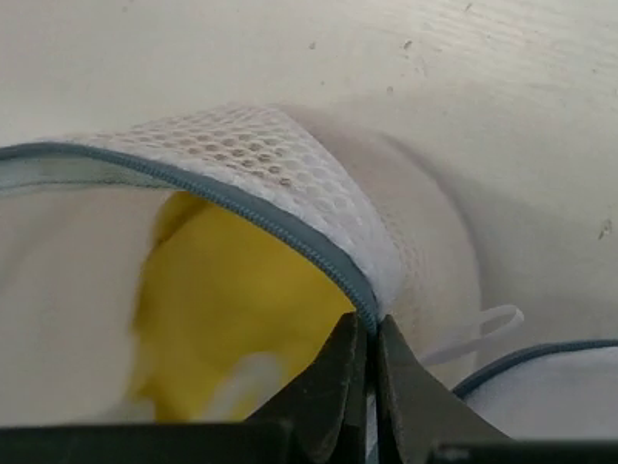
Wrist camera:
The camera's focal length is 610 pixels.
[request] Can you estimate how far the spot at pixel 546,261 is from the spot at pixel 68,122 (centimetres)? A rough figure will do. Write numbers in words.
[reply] Twenty-seven centimetres.
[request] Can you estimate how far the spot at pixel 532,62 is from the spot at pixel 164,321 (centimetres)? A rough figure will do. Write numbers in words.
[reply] Sixteen centimetres.
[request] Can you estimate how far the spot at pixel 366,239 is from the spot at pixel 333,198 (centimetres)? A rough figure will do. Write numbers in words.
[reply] One centimetre.
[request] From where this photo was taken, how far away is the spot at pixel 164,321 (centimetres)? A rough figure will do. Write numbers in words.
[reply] Twenty-two centimetres.
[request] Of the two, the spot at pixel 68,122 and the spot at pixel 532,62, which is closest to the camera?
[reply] The spot at pixel 532,62.
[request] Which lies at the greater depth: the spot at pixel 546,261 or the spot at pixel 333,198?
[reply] The spot at pixel 546,261.
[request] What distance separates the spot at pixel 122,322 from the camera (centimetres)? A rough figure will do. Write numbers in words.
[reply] Twenty-two centimetres.
